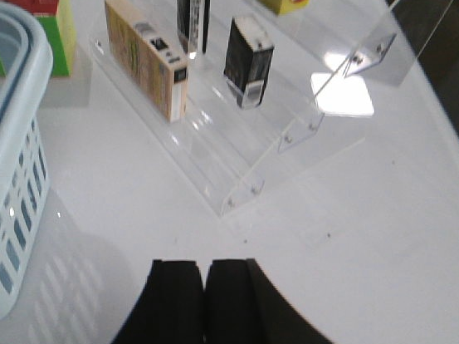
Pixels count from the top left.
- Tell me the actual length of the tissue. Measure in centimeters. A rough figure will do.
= 8
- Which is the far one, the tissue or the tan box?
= tan box
